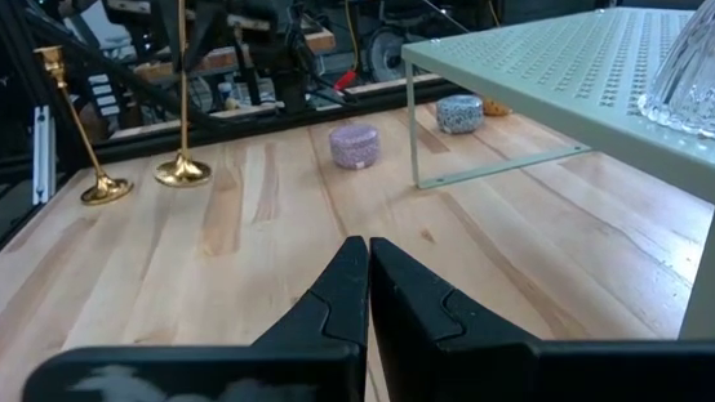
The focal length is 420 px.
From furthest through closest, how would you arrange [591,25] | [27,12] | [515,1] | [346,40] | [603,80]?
[515,1], [346,40], [27,12], [591,25], [603,80]

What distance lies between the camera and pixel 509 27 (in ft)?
1.307

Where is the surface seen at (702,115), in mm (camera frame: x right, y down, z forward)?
(125, -31, 156)

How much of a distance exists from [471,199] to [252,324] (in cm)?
24.2

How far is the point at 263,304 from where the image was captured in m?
0.325

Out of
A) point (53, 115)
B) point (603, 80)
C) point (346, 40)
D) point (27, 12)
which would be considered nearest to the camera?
point (603, 80)

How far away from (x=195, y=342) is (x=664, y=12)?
0.470m

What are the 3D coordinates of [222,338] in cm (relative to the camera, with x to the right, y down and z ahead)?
(-9.7, 9.9, 29.9)

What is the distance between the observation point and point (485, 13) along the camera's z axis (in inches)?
172.27

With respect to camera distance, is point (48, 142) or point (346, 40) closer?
point (48, 142)

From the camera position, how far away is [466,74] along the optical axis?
27.9 cm

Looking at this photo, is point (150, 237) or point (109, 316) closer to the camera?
point (109, 316)

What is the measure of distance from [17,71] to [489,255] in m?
0.665

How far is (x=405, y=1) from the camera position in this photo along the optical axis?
12.394 feet

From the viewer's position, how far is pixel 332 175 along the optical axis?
505 millimetres

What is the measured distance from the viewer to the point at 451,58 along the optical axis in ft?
1.036

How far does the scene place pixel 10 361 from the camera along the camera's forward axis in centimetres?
29.9

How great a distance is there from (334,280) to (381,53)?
3.484 meters

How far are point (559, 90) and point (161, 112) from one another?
69.6 cm

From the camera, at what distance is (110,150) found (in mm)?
644

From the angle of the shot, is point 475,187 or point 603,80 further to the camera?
point 475,187

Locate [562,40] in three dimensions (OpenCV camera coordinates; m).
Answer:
(0.158, -0.125, 0.328)

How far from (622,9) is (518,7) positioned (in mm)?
4992
